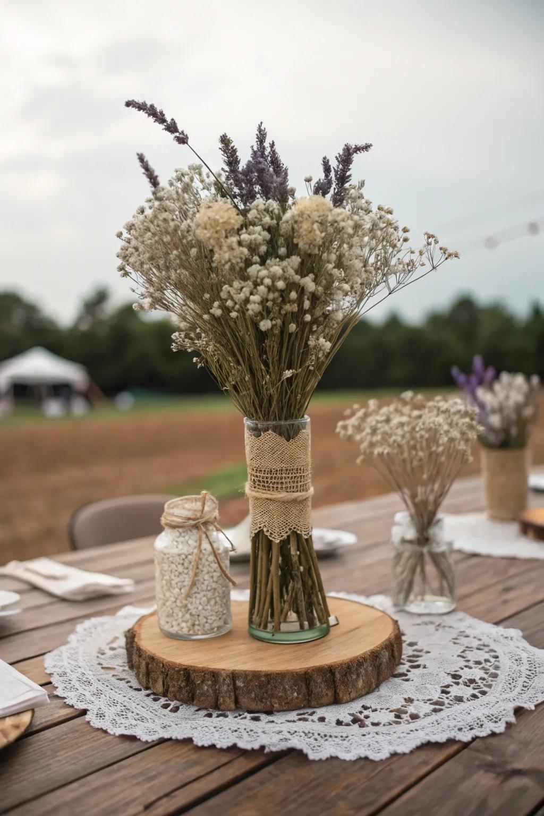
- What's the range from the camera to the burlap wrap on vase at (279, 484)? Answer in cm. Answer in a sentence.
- I'd estimate 112.9 cm.
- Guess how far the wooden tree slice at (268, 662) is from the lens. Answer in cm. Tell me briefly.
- About 108.4 cm from the camera.
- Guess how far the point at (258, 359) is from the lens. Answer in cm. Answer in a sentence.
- The point at (258, 359) sits about 109.0 cm away.
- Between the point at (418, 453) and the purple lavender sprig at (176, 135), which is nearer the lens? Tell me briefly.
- Should be the purple lavender sprig at (176, 135).
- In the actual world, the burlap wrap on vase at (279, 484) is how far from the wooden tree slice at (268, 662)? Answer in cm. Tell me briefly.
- 17.3 cm
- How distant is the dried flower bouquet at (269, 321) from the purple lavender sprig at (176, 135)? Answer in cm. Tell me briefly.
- 19.2 cm or so.
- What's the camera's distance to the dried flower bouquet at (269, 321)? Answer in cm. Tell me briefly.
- Roughly 104.3 cm from the viewpoint.
